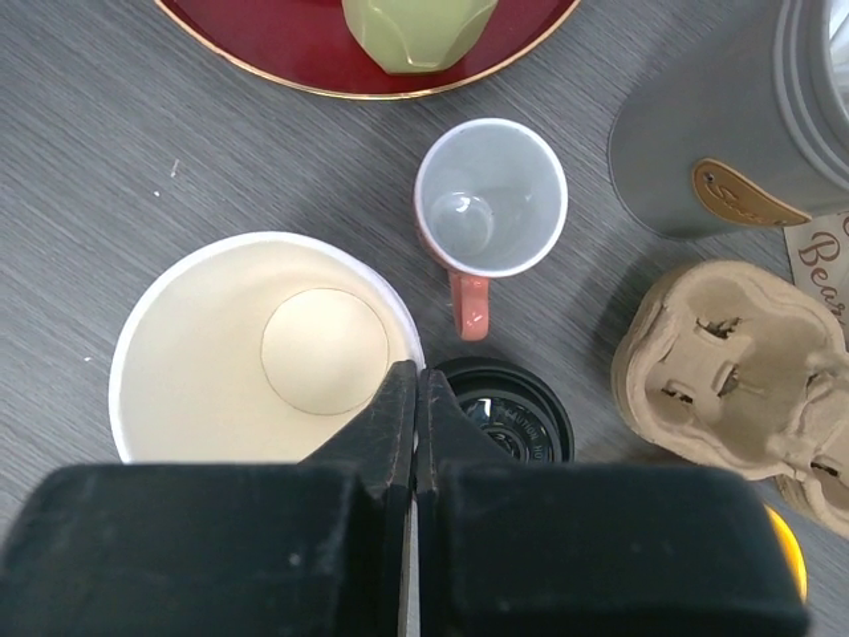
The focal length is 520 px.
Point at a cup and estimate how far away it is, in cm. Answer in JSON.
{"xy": [263, 339], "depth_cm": 20.1}
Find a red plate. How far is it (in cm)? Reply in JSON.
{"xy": [296, 43], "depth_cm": 29.4}
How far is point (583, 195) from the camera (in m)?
0.321
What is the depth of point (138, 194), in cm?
29.4
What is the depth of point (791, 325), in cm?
27.8
